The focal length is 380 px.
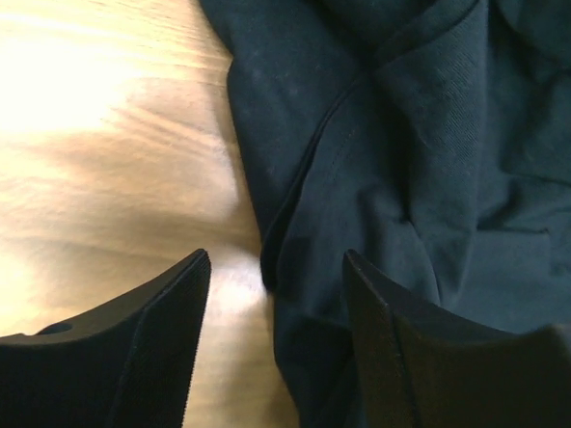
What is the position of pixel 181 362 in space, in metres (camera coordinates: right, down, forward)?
(-0.031, 0.045, 0.114)

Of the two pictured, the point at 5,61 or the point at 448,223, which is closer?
the point at 5,61

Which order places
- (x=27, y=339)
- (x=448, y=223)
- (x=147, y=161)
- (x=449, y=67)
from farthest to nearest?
(x=448, y=223) > (x=147, y=161) > (x=449, y=67) > (x=27, y=339)

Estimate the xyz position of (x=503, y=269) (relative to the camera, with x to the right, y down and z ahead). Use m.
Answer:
(0.138, 0.035, 0.235)

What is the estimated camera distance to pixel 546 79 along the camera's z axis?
20.4 centimetres

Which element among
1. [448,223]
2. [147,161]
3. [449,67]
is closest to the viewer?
[449,67]

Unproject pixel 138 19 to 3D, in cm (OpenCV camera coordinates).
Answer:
(-5.6, -7.4, 14.4)

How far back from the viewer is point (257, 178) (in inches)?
6.62

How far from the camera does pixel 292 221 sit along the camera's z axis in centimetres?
17.4

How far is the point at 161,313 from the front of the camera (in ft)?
0.320

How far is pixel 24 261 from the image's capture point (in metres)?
0.145

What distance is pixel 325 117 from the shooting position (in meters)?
0.176

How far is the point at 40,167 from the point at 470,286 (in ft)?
0.771

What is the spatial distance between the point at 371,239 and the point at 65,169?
0.438 feet

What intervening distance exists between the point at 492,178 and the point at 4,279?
0.251 m

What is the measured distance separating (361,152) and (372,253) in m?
0.048

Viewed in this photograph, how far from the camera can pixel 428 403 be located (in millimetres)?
62

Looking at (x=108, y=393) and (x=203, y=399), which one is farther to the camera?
(x=203, y=399)

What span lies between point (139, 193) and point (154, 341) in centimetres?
8.0

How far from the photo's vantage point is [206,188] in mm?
165

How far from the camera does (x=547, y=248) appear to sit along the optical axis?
0.248 m

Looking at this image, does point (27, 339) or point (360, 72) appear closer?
point (27, 339)

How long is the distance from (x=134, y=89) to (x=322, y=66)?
8.2cm
